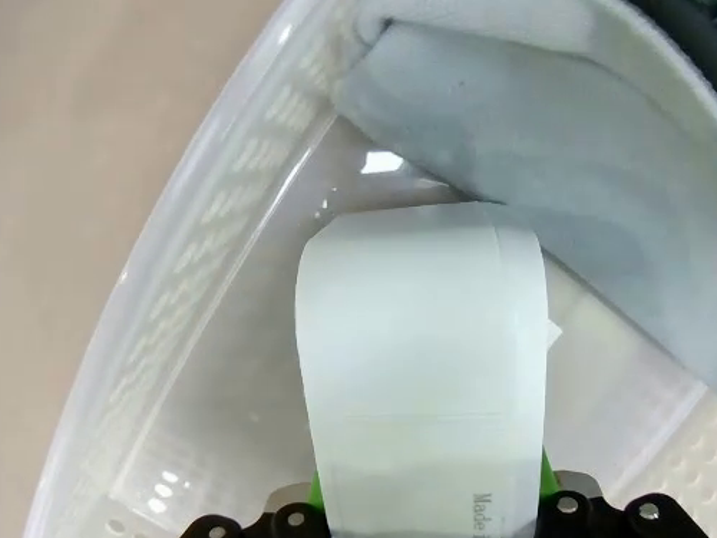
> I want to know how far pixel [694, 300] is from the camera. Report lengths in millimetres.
119 millimetres
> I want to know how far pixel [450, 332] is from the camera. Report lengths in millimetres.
92 millimetres
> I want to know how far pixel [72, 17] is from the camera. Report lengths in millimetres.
147 millimetres
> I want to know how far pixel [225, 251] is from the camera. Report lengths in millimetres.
156 millimetres
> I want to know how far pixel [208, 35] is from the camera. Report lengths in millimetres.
151 millimetres
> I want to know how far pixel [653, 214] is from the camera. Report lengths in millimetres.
105 millimetres
